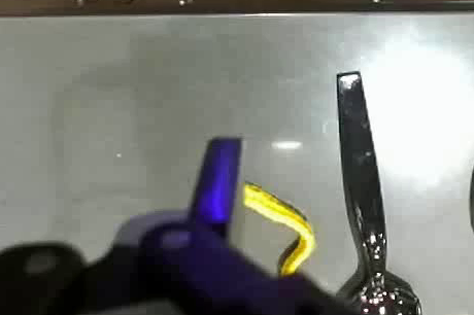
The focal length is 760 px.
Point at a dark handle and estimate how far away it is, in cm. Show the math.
Position in the image: (364, 201)
Edge pixels: (347, 73), (373, 274)
Size in pixels = sqrt((373 - 347)^2 + (274 - 73)^2) = 203 px
Actual size: about 14.7 cm
Distance = focal length * actual size / size in pixels = 760 * 14.7 / 203 = 55.0 cm
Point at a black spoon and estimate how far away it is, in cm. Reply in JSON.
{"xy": [377, 290], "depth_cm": 54.3}
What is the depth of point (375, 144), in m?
0.52
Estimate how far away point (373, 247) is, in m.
0.54
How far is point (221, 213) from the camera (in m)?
0.13
